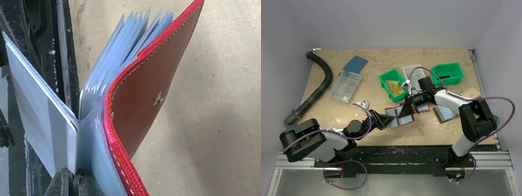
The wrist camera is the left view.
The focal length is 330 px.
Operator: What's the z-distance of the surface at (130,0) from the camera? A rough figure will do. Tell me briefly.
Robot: The scene depth at the surface at (130,0) is 32 cm.
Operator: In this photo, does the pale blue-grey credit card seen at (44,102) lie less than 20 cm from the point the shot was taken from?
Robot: Yes
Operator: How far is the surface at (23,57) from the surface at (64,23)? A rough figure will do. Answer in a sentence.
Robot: The 3D distance between the surface at (23,57) and the surface at (64,23) comes to 26 cm.
